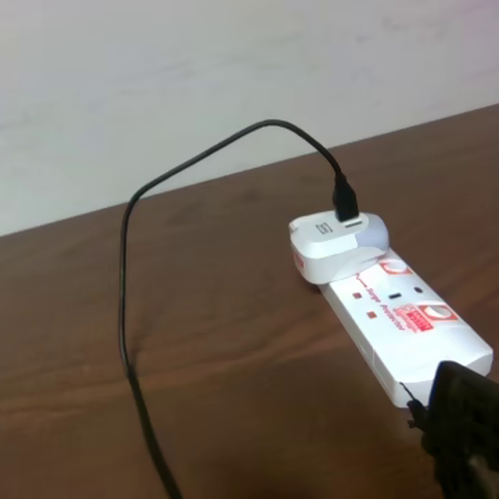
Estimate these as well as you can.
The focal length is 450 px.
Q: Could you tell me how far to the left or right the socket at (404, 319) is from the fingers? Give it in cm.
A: 13.9 centimeters right
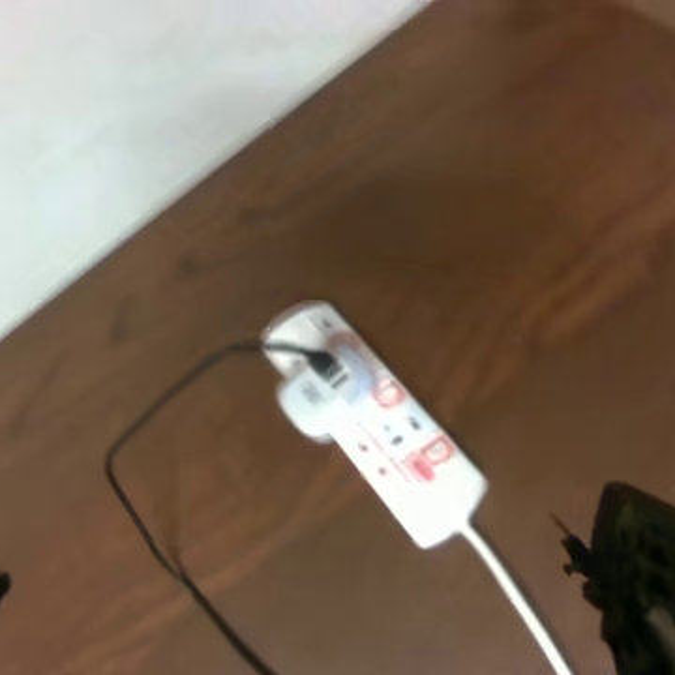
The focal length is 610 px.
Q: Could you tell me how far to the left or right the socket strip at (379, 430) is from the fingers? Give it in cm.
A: 8.3 centimeters right
